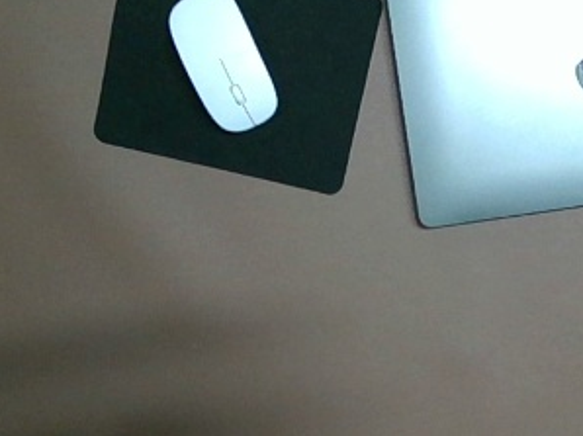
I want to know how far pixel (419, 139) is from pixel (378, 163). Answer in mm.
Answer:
38 millimetres
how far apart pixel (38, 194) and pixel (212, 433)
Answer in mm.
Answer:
248 millimetres
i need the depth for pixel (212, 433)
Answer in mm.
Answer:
656 millimetres
